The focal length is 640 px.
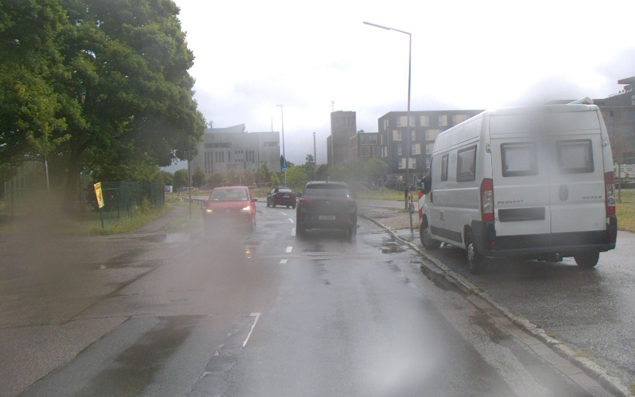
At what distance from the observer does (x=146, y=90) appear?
32183 mm

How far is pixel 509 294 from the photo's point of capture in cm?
840

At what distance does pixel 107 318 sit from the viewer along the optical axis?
757 cm

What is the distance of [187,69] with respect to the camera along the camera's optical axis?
35.6 meters

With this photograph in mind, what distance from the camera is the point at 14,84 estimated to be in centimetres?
2569

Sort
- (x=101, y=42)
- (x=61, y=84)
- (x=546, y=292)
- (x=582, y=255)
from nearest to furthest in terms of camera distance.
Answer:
(x=546, y=292) < (x=582, y=255) < (x=61, y=84) < (x=101, y=42)

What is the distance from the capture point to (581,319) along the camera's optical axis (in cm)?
667

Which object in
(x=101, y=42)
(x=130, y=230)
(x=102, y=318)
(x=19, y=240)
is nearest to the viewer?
(x=102, y=318)

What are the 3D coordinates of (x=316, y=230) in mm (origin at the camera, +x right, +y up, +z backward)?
(-12, -832, -17749)

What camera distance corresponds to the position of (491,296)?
832 cm

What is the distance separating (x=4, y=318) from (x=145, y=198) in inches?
1032

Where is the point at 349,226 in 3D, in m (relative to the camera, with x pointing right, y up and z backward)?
(0.90, -0.75, -17.80)

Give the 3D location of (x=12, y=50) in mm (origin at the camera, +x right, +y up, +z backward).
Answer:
(-13513, 6282, -28886)

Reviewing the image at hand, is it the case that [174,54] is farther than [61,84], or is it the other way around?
[174,54]

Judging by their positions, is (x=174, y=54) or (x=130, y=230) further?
(x=174, y=54)

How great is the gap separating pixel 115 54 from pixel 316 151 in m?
17.9

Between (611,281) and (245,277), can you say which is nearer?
(611,281)

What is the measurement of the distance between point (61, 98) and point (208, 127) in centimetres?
934

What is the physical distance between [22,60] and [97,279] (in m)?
20.6

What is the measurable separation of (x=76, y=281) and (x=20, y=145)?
28.8 meters

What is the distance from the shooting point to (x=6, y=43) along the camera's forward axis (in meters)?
28.3

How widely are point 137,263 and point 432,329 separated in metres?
7.94

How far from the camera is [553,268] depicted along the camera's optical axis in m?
10.0
